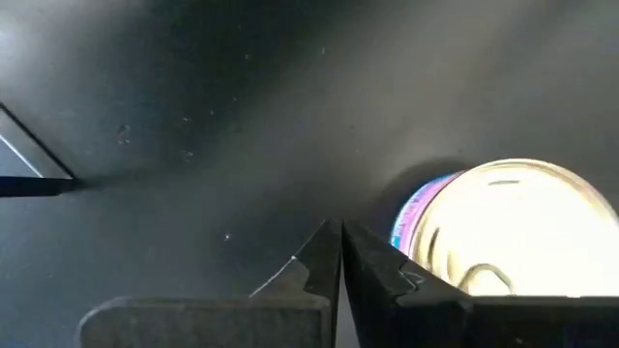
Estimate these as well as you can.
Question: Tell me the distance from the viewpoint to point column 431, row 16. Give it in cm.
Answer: 18.0 cm.

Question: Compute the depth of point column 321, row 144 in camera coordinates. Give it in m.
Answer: 0.176 m.

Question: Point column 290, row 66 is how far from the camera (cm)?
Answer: 17.8 cm.

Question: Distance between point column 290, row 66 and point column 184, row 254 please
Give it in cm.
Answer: 12.1 cm.

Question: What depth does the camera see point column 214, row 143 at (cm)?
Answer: 17.5 cm.

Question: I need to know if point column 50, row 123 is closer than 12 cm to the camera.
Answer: No.

